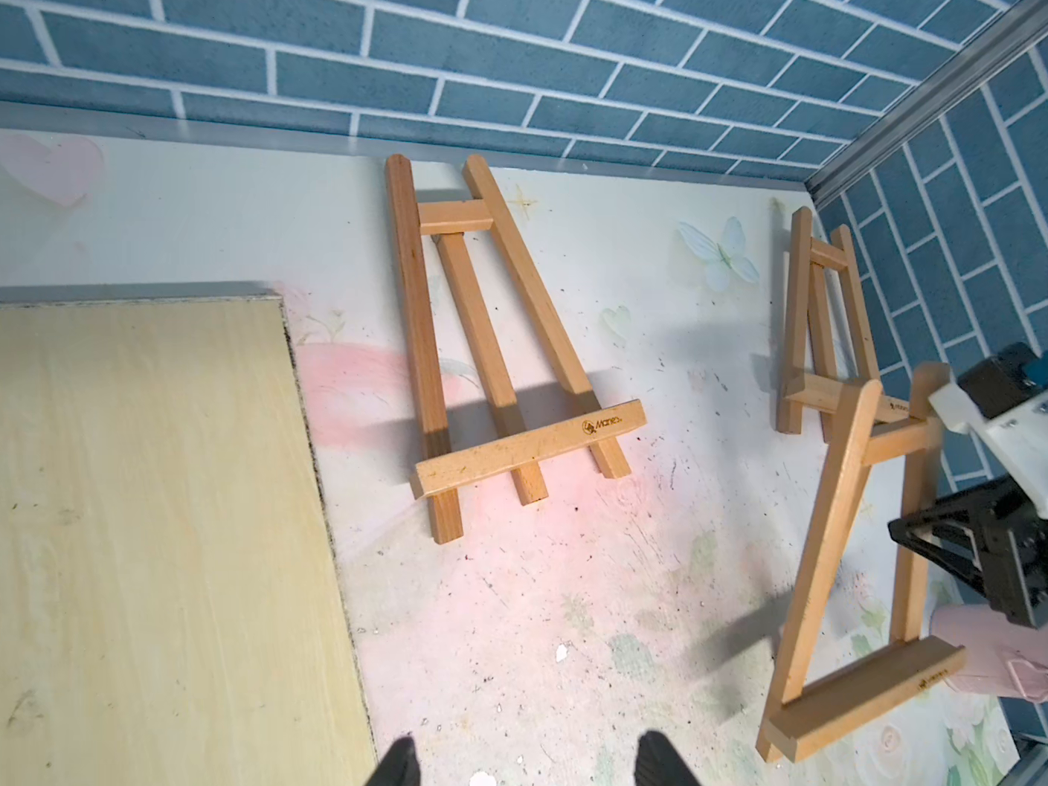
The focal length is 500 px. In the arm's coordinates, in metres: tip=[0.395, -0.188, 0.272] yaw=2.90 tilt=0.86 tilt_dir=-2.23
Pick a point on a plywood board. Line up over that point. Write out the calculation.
Plywood board: pixel (96, 696)
Where the gripper would land: (358, 659)
Error right in the image ≈ -0.128 m
Error up in the image ≈ -0.012 m
Image right, in the arm's axes = (cos(yaw), sin(yaw)) = (cos(2.90), sin(2.90)) = (-0.971, 0.239)
Image up, in the arm's axes = (-sin(yaw), cos(yaw)) = (-0.239, -0.971)
Move = error right * image right + error up * image up = -0.128 * (-0.971, 0.239) + (-0.012) * (-0.239, -0.971) = (0.127, -0.019) m
New position = tip + move = (0.395, -0.188) + (0.127, -0.019) = (0.522, -0.207) m
Length of the move = sqrt(0.127^2 + (-0.019)^2) = 0.128 m
Already lined up (within 0.02 m)? 0.128 >= 0.02, so no
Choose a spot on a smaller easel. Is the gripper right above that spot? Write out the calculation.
Smaller easel: pixel (448, 470)
Where the gripper would land: (358, 659)
Error right in the image ≈ 0.043 m
Error up in the image ≈ 0.110 m
Image right, in the arm's axes = (cos(yaw), sin(yaw)) = (cos(2.90), sin(2.90)) = (-0.971, 0.239)
Image up, in the arm's axes = (-sin(yaw), cos(yaw)) = (-0.239, -0.971)
Move = error right * image right + error up * image up = 0.043 * (-0.971, 0.239) + 0.110 * (-0.239, -0.971) = (-0.068, -0.097) m
New position = tip + move = (0.395, -0.188) + (-0.068, -0.097) = (0.327, -0.285) m
Length of the move = sqrt((-0.068)^2 + (-0.097)^2) = 0.118 m
Lined up (within 0.02 m)? 0.118 >= 0.02, so no
